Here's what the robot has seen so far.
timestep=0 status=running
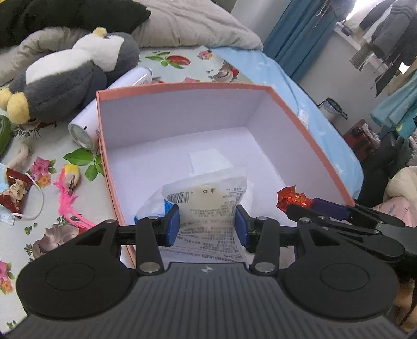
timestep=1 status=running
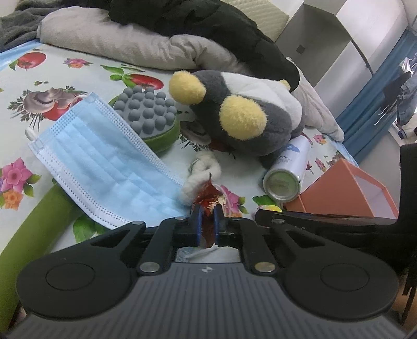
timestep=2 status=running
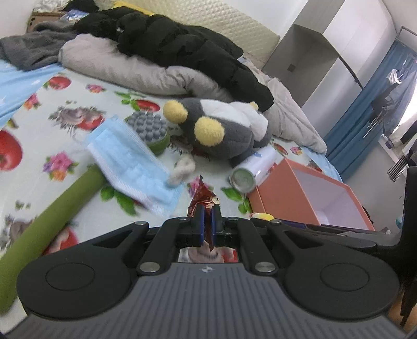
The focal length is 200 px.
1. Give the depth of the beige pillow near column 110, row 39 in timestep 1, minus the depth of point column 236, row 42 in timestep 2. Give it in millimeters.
-1315 millimetres
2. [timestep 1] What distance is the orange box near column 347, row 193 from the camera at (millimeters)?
208 millimetres
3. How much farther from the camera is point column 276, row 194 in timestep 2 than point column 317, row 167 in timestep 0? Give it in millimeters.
52 millimetres
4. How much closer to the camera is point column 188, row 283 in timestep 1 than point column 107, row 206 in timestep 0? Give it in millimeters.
200 millimetres
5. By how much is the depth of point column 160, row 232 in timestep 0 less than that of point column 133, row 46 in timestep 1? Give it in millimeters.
251 millimetres
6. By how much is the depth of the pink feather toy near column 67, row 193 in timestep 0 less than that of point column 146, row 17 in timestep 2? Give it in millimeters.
253 millimetres
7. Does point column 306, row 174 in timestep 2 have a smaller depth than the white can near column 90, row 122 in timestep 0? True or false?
false
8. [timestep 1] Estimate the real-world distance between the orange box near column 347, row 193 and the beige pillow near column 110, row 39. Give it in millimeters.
523 millimetres
